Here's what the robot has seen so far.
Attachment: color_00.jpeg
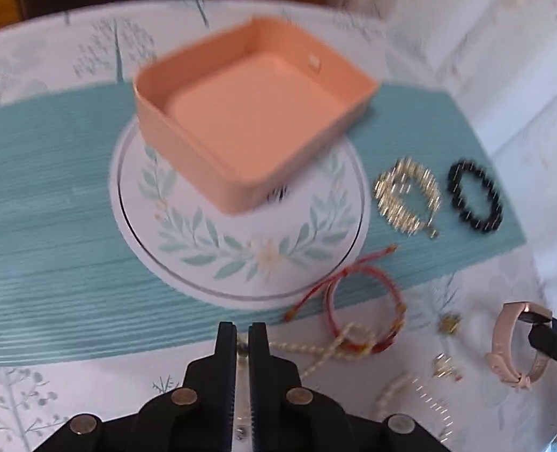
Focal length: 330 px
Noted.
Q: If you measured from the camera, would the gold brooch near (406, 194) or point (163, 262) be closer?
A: point (163, 262)
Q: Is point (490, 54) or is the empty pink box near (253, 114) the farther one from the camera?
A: point (490, 54)
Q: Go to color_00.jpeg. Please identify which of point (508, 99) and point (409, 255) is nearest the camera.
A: point (409, 255)
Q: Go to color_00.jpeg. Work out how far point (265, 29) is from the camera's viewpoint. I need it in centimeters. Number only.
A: 28.2
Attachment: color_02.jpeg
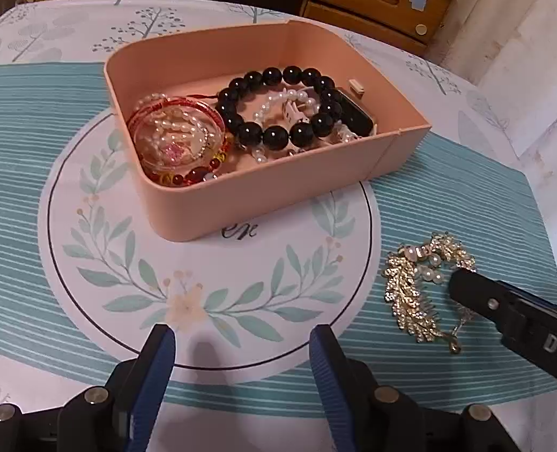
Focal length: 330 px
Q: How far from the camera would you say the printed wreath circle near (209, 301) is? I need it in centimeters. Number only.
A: 15.2
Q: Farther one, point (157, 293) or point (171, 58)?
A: point (171, 58)
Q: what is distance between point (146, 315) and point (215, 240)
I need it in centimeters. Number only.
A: 5.3
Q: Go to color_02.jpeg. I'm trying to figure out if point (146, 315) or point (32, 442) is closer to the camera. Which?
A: point (32, 442)
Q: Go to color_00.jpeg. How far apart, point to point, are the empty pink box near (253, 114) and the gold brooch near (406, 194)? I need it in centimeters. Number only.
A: 15.3
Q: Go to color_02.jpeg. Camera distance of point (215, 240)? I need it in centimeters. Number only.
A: 16.9
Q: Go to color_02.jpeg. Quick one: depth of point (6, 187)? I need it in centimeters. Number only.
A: 15.0
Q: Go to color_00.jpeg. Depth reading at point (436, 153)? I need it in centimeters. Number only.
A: 33.0
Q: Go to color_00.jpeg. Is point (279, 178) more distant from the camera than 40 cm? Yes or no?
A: no
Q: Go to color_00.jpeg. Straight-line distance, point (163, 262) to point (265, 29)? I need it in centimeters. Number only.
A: 23.9
